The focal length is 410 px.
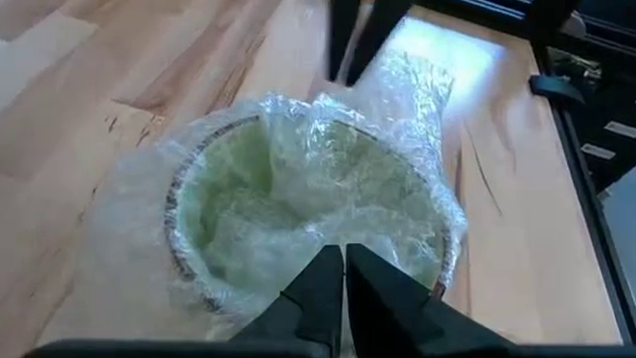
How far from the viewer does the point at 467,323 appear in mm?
65

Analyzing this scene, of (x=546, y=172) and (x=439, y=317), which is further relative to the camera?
(x=546, y=172)

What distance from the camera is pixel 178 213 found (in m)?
0.131

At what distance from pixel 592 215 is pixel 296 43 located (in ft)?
0.934

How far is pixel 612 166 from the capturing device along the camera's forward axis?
23.03 inches

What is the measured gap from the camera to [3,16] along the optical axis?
1.006ft

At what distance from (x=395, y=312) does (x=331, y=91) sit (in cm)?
29.2

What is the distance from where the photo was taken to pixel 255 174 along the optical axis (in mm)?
152

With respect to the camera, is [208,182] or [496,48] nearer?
[208,182]

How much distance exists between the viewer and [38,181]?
0.732 ft

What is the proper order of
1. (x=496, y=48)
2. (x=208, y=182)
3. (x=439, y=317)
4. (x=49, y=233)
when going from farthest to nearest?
(x=496, y=48), (x=49, y=233), (x=208, y=182), (x=439, y=317)

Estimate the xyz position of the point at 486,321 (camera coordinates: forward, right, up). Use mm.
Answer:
(236, 98, -83)

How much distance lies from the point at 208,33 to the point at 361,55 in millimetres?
273

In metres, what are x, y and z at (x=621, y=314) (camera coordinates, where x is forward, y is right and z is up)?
(0.258, 0.191, -0.086)

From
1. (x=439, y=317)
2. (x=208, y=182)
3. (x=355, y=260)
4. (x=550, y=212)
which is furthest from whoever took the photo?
(x=550, y=212)

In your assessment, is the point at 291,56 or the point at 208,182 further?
the point at 291,56

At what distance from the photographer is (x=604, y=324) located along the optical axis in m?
0.251

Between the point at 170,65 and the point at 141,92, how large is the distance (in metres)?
0.041

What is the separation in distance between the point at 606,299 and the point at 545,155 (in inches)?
5.27

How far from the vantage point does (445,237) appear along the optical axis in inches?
5.51

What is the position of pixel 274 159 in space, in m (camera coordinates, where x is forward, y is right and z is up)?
(0.150, -0.016, 0.007)

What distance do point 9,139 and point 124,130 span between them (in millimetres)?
66

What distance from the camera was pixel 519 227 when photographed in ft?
0.953
